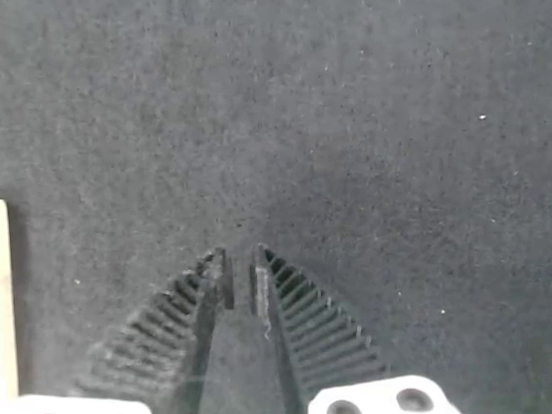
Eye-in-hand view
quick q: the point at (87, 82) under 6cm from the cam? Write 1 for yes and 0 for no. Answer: 0
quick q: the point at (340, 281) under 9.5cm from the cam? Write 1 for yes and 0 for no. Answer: 0
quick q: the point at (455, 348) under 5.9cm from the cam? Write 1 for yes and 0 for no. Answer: 0
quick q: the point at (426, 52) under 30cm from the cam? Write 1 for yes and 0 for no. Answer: 1
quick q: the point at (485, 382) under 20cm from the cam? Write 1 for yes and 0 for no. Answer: 1
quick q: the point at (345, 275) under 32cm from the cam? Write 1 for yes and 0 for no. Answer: 1
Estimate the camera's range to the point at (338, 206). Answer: 13.8cm
